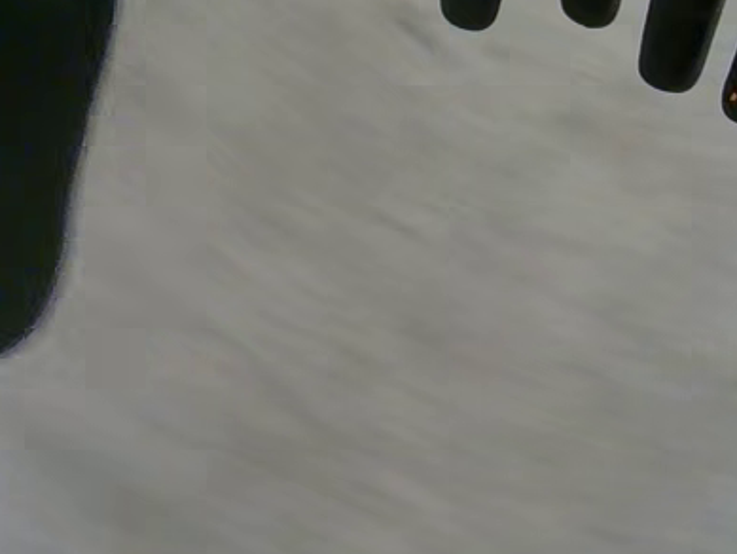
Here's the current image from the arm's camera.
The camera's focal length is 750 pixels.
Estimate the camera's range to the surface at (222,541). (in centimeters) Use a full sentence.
Looking through the camera, the surface at (222,541) is about 55.8 centimeters away.
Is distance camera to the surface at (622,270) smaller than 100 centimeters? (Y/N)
Y.
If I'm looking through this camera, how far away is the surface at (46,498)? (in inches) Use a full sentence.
Relative to the camera, the surface at (46,498) sits at a depth of 21.9 inches.
